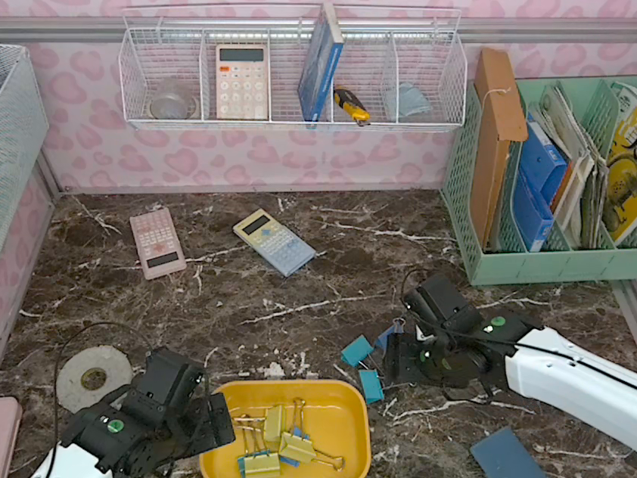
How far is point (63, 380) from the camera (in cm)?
94.4
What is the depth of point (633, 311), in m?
1.056
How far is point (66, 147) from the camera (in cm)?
118.9
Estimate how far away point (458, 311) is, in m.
0.672
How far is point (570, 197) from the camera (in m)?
0.985
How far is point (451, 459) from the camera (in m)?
0.865
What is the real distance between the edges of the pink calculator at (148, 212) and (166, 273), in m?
0.144
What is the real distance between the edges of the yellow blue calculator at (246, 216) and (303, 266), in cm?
16.7
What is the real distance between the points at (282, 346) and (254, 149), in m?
0.439
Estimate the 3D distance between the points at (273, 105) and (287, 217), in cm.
26.9
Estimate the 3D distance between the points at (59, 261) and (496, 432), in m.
0.853
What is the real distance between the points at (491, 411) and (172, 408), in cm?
54.1
